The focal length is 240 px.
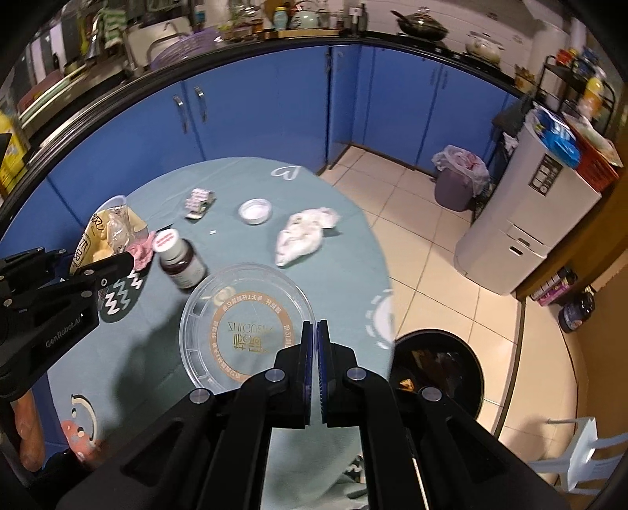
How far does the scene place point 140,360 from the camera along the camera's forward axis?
20.4 cm

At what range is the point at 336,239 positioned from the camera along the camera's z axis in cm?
29.1

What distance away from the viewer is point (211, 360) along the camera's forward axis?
13.5cm

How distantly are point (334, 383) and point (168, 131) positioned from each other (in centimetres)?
63.1

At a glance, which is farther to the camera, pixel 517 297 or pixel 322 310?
pixel 517 297

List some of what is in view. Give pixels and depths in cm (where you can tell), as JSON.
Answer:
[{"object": "clear round plastic lid", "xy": [247, 325]}, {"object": "tall white appliance", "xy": [522, 219]}, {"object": "dark round bin", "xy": [436, 365], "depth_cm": 44.2}, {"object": "brown bottle", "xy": [182, 263], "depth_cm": 22.0}, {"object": "white liner", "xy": [479, 172], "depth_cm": 97.9}]

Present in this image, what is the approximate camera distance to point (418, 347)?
420 millimetres

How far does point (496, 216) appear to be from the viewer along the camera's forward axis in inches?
27.70

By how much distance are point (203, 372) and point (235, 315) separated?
0.146 ft

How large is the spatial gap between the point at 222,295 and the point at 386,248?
0.982 m

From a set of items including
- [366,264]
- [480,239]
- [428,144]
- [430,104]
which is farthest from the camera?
[428,144]

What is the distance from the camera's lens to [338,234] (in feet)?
0.968

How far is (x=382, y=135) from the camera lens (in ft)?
4.349

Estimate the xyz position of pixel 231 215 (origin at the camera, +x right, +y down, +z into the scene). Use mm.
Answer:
(-116, -71, 319)

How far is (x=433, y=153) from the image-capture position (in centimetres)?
122.0

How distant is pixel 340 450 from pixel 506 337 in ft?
3.462

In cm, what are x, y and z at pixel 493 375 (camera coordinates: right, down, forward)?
(73.0, 44.5, 70.6)

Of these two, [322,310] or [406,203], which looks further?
[406,203]
